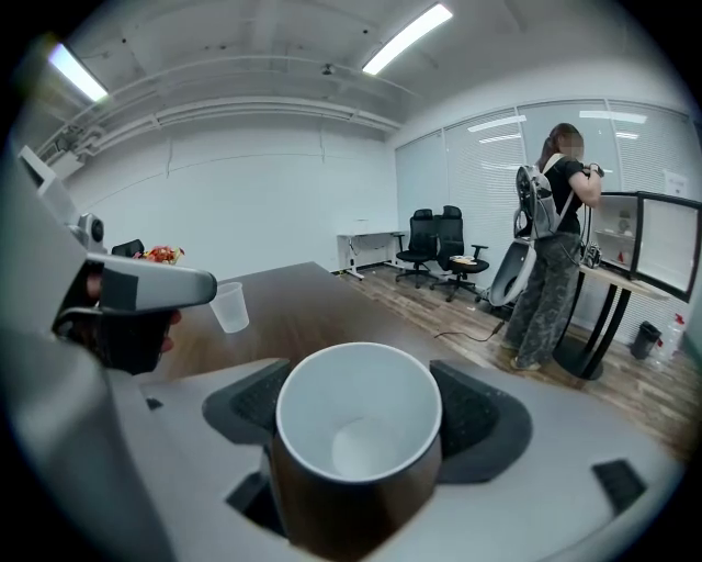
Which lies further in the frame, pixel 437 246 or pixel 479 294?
pixel 437 246

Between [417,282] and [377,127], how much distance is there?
2768mm

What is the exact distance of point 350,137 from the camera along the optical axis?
2.429 meters

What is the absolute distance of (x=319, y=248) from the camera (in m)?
2.749

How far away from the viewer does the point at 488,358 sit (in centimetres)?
96.9

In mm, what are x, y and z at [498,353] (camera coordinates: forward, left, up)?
(978, -1064, -567)

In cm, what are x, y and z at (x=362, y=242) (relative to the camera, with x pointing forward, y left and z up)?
(291.5, -6.0, 67.9)

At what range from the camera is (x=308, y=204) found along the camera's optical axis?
2.457 meters

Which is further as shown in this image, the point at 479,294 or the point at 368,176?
the point at 368,176

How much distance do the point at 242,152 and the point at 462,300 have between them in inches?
142.48

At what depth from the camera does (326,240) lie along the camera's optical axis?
9.079 ft

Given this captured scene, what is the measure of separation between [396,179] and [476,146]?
1576 mm

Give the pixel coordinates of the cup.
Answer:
(358, 439)

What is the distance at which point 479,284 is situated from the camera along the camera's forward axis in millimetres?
1983

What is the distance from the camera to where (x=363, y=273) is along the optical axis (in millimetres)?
2970

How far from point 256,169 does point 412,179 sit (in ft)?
8.240

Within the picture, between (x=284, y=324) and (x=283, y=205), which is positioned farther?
(x=283, y=205)

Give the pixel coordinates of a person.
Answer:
[554,254]

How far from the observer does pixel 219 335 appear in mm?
235
